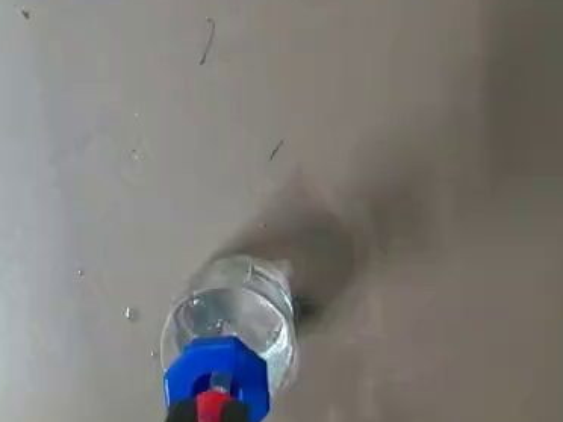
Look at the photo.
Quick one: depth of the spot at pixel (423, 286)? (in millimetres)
298 millimetres
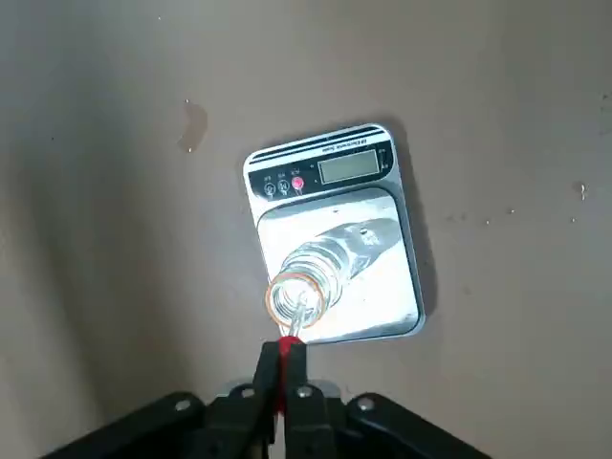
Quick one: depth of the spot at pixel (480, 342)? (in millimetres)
366 millimetres
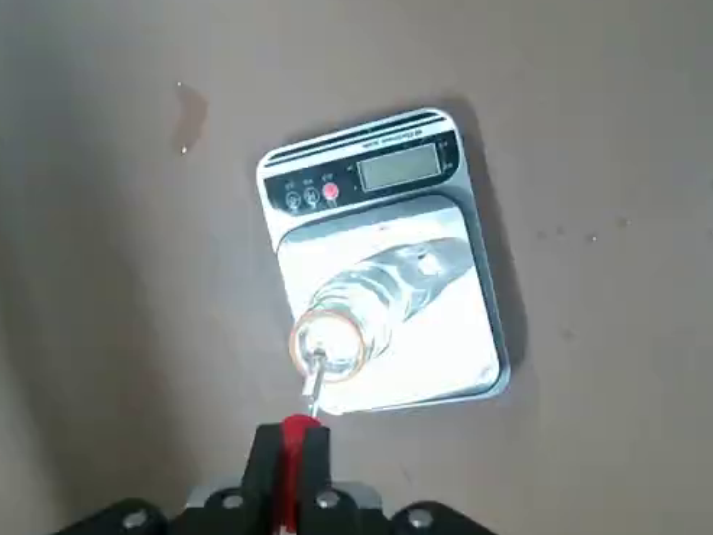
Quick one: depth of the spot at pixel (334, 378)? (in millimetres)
291 millimetres
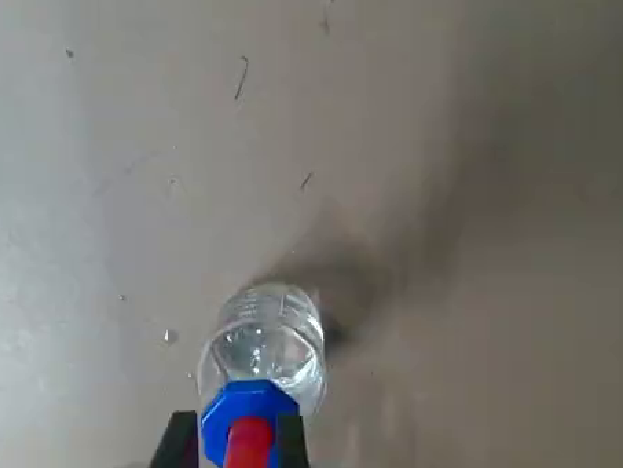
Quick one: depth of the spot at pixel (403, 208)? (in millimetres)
275 millimetres
